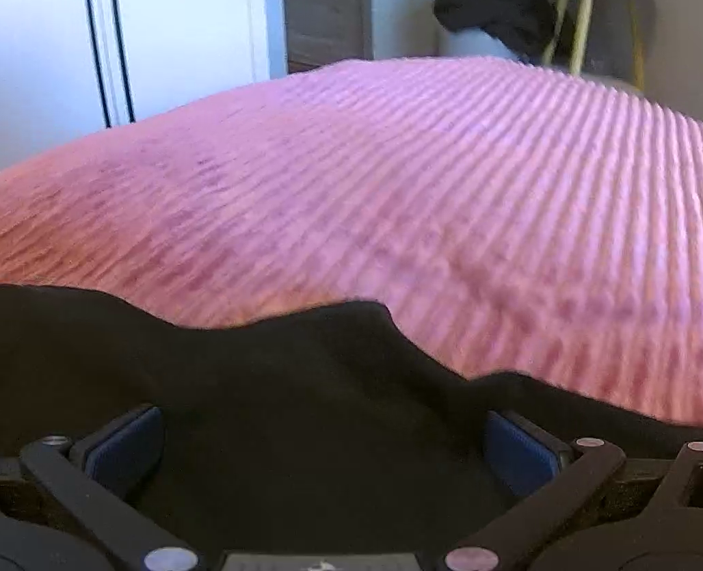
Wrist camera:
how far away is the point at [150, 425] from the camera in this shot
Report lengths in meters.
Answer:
0.123 m
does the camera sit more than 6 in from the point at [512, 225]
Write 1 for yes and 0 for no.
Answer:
1
